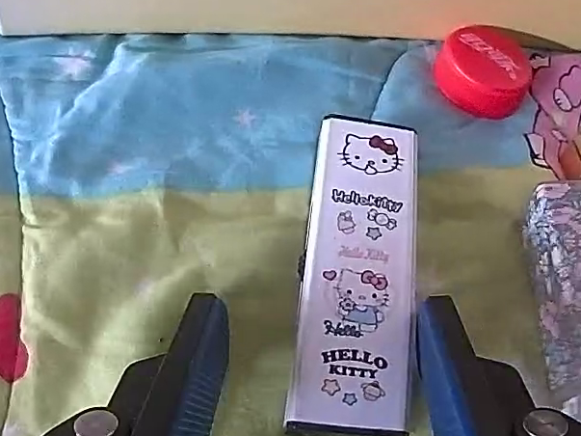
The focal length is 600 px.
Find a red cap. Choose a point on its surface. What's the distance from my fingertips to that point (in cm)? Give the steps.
Where the fingertips would meet: pixel (325, 311), depth ~ 13.1 cm
Red cap: pixel (479, 68), depth ~ 17.1 cm
Ahead = object depth - fingertip depth = 17.1 - 13.1 = 4.0 cm
Right of the fingertips ~ 4.5 cm
Down from the fingertips ~ -6.1 cm
Total distance = sqrt(ahead**2 + right**2 + down**2) = sqrt(4.0**2 + 4.5**2 + (-6.1)**2) = 8.6 cm
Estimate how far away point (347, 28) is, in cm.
18.1
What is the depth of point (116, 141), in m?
0.146
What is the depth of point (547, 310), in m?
0.130
